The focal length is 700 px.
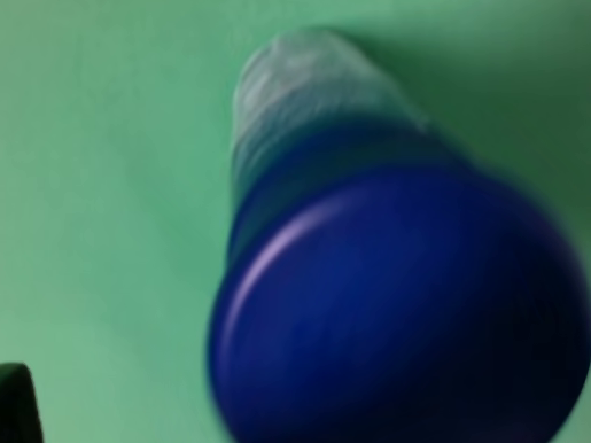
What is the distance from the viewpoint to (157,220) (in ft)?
0.881

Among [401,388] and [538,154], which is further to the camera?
[538,154]

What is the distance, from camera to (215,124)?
0.259 metres

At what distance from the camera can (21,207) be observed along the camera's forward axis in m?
0.263

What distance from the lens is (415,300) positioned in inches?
3.50

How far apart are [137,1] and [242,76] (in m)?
0.044

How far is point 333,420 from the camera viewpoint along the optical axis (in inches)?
3.67

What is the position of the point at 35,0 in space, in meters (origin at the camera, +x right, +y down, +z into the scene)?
(-0.089, -0.075, 0.241)

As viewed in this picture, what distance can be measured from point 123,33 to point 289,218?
18.3cm

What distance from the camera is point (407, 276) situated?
0.288 feet

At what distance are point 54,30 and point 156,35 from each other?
0.035m

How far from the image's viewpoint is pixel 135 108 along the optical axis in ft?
0.836

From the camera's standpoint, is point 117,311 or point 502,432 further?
point 117,311

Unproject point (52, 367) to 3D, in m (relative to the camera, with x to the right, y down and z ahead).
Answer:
(-0.099, 0.059, 0.284)

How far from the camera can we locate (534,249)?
0.088m

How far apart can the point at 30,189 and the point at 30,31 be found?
0.187ft

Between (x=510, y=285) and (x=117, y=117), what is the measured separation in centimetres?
19.5

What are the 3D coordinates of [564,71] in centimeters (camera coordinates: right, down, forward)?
(10.0, -5.6, 26.3)

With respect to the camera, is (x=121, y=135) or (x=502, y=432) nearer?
(x=502, y=432)

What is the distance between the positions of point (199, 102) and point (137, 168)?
34 millimetres

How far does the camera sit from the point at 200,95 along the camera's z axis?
25.5 centimetres
